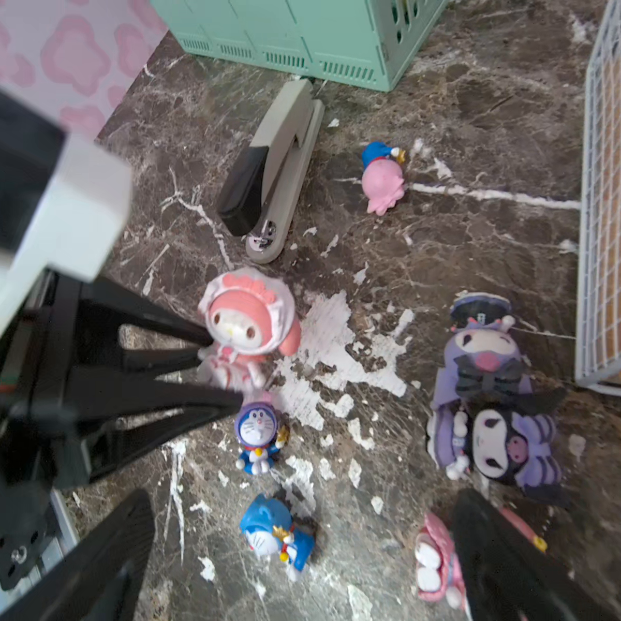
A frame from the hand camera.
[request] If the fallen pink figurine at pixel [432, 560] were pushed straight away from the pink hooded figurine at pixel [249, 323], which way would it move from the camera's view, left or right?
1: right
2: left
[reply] 1: right
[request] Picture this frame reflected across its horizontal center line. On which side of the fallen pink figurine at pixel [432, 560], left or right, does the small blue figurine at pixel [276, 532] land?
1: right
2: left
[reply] 2: left
